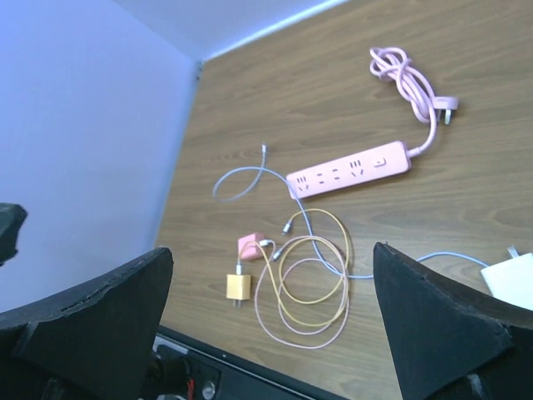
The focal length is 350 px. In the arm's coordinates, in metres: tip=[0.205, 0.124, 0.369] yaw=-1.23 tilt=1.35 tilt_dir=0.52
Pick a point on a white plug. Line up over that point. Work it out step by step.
White plug: pixel (517, 281)
Where the gripper would land: (465, 320)
Error right in the image ~ 0.064 m
Error up in the image ~ 0.030 m
Image right, in the arm's axes = (cos(yaw), sin(yaw)) = (cos(-1.23), sin(-1.23)) = (0.334, -0.942)
Image up, in the arm's axes = (-sin(yaw), cos(yaw)) = (0.942, 0.334)
Move = error right * image right + error up * image up = 0.064 * (0.334, -0.942) + 0.030 * (0.942, 0.334) = (0.050, -0.050) m
Target = tip + move = (0.205, 0.124) + (0.050, -0.050) = (0.255, 0.074) m
Distance to move = sqrt(0.050**2 + (-0.050)**2) = 0.071 m
Lined up before the move (within 0.02 m)? 0.071 >= 0.02, so no
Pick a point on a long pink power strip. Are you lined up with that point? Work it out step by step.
Long pink power strip: pixel (379, 162)
Where the gripper would land: (465, 320)
Error right in the image ~ -0.062 m
Error up in the image ~ 0.216 m
Image right, in the arm's axes = (cos(yaw), sin(yaw)) = (cos(-1.23), sin(-1.23)) = (0.334, -0.942)
Image up, in the arm's axes = (-sin(yaw), cos(yaw)) = (0.942, 0.334)
Move = error right * image right + error up * image up = -0.062 * (0.334, -0.942) + 0.216 * (0.942, 0.334) = (0.183, 0.131) m
Target = tip + move = (0.205, 0.124) + (0.183, 0.131) = (0.388, 0.255) m
Distance to move = sqrt(0.183**2 + 0.131**2) = 0.225 m
Lined up (within 0.02 m)? 0.225 >= 0.02, so no
